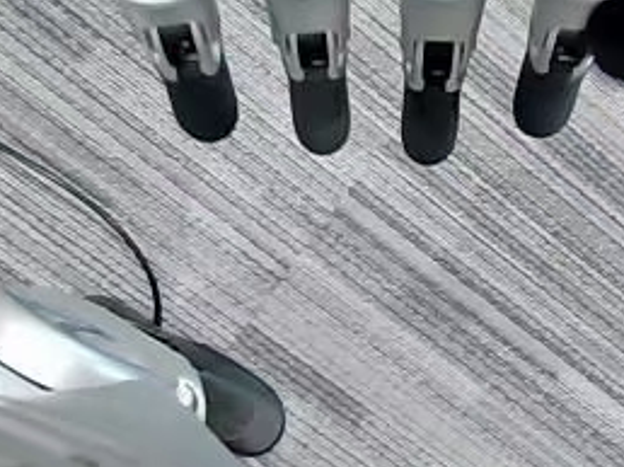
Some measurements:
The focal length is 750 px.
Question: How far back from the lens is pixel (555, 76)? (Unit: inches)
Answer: about 7.0 inches

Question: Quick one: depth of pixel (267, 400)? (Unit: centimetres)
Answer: about 60.0 centimetres

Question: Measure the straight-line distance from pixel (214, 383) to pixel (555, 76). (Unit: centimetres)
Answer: about 45.8 centimetres

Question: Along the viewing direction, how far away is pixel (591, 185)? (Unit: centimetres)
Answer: about 63.7 centimetres

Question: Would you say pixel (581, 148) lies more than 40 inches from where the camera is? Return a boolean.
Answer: false

